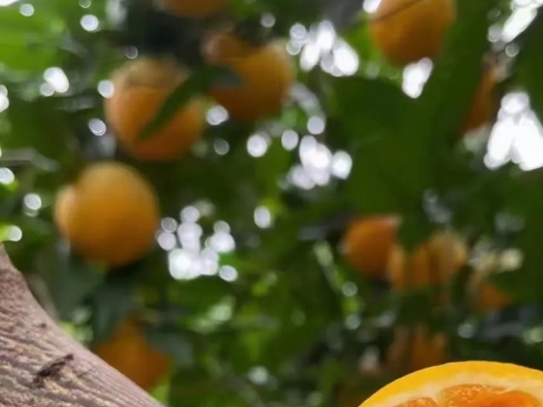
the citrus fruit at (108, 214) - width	7.0 cm
